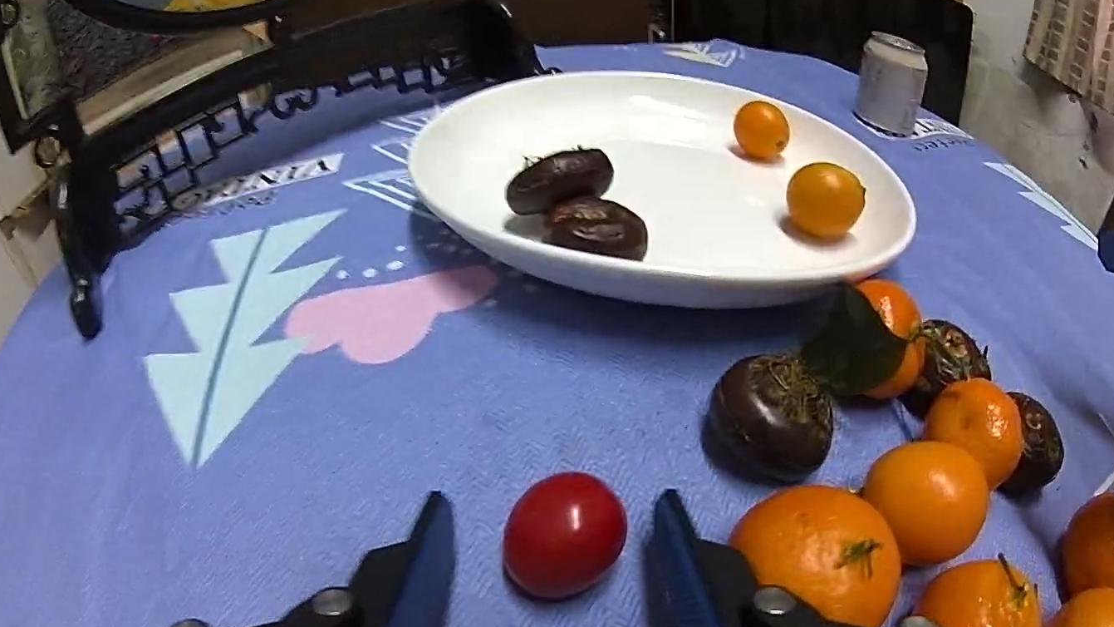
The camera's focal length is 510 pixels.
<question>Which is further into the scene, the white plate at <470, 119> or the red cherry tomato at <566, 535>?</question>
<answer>Between the white plate at <470, 119> and the red cherry tomato at <566, 535>, the one lying at greater depth is the white plate.</answer>
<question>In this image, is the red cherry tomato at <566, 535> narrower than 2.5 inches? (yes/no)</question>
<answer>yes</answer>
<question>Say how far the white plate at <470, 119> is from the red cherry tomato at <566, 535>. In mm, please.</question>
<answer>In the real scene, the white plate at <470, 119> and the red cherry tomato at <566, 535> are separated by 248 millimetres, point to point.</answer>
